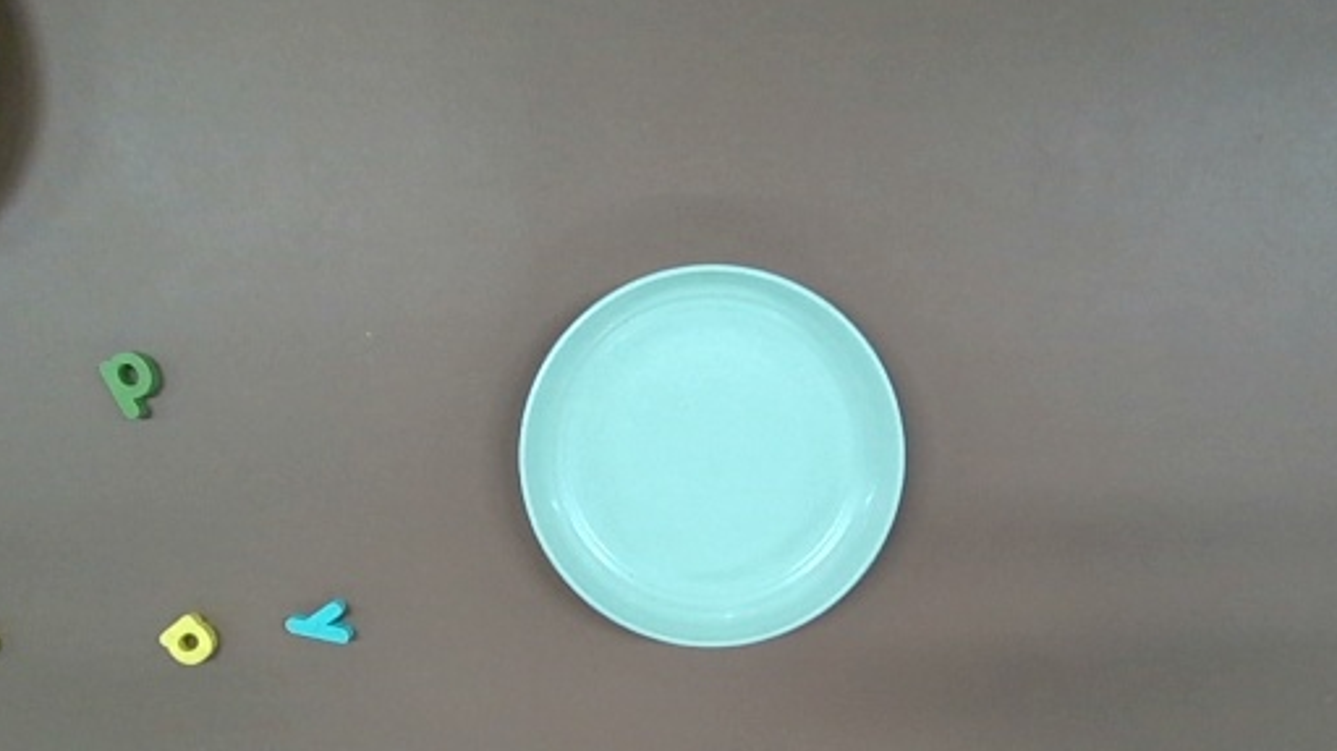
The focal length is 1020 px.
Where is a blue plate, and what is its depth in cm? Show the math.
Pixel: (712, 454)
Edge pixels: (521, 456), (903, 456)
Size in pixels = 903 - 521 = 382 px
Real size: about 19.8 cm
Depth = focal length * real size / size in pixels = 1020 * 19.8 / 382 = 52.9 cm
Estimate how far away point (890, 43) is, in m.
0.51
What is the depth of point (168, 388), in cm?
53.4
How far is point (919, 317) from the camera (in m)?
0.53
